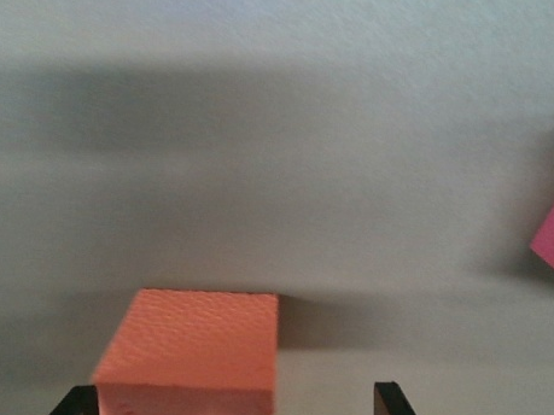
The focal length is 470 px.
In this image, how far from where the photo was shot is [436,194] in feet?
0.594

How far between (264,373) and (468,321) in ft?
0.325

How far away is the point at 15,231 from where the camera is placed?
19.0 centimetres

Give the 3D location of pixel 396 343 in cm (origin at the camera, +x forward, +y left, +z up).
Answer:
(20.5, -5.3, -6.0)

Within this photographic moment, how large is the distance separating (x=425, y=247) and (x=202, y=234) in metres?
0.090

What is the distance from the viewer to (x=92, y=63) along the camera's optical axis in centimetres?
16.7

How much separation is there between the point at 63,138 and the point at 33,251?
5.2 cm

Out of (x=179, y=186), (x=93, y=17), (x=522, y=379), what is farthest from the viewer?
(x=522, y=379)

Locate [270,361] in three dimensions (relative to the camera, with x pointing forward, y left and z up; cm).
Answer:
(15.7, 0.2, -5.2)

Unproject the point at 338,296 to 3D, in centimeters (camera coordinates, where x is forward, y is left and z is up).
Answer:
(19.7, -2.6, -3.8)

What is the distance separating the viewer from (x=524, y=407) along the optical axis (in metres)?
0.215

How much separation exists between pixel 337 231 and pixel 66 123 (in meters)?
0.112

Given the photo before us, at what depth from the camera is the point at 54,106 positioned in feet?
0.566

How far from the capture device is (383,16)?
16.0 centimetres

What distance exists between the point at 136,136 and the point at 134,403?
0.310 feet

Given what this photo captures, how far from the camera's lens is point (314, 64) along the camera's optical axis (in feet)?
0.544

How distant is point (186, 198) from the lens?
0.184 meters

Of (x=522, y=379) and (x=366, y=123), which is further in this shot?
(x=522, y=379)

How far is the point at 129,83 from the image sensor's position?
16.9 cm

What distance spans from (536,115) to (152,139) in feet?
0.462

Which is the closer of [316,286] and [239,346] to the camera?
[239,346]

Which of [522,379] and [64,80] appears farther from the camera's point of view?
[522,379]

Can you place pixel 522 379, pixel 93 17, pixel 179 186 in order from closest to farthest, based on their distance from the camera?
pixel 93 17 < pixel 179 186 < pixel 522 379
